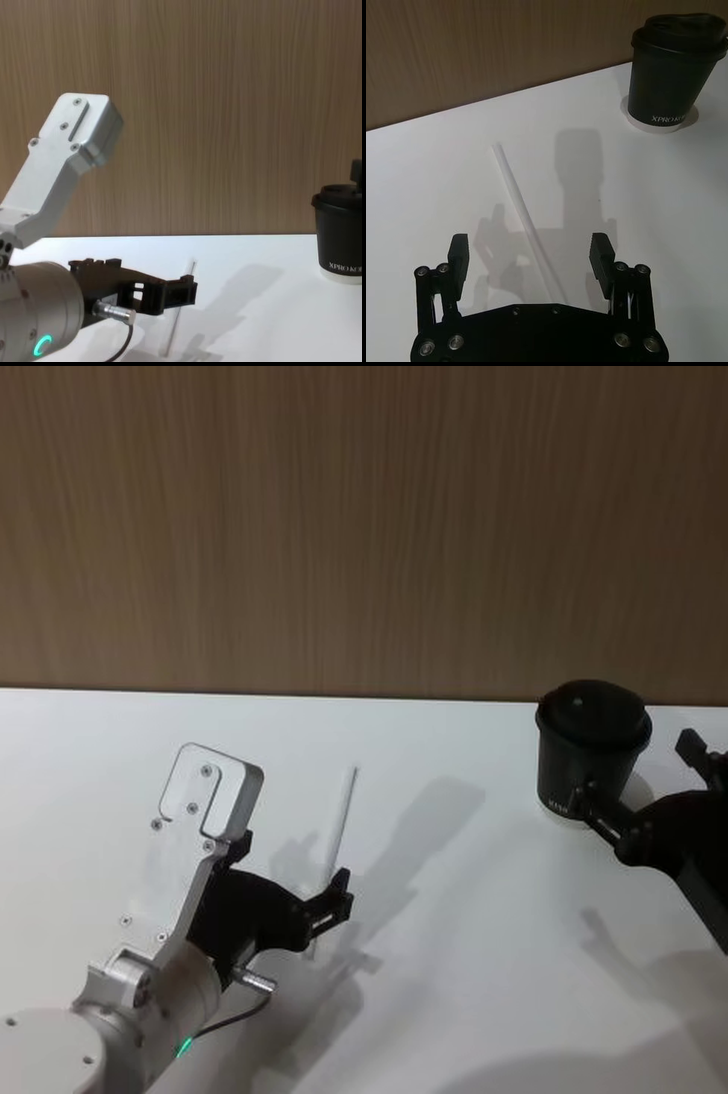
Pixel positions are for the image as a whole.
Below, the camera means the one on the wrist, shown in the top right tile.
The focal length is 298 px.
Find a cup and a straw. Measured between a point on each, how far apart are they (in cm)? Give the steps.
Cup: pixel (674, 75), depth ≈ 27.9 cm
Straw: pixel (516, 192), depth ≈ 28.4 cm
Gap across the image ≈ 18.7 cm
Depth gap = 28.4 − 27.9 = 0.5 cm
Straight-line distance = √(gap across the image² + depth gap²) = √(18.7² + 0.5²) = 18.7 cm
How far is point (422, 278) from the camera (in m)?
0.15
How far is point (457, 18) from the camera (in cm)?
33.4
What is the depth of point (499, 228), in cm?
25.5
